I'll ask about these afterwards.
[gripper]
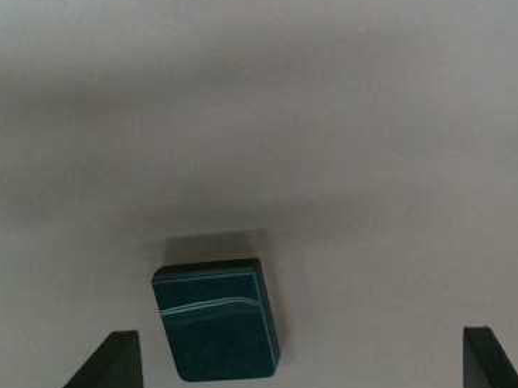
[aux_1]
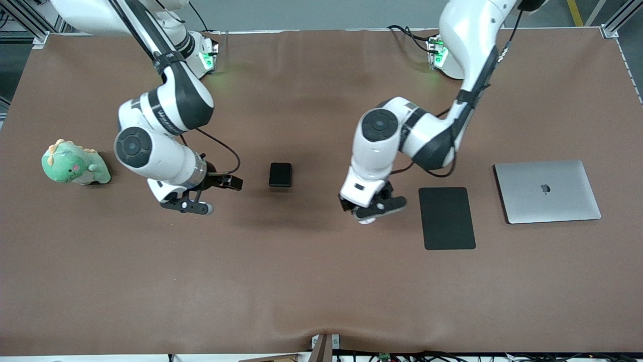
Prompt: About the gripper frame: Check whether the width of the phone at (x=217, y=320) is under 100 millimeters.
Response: Yes.

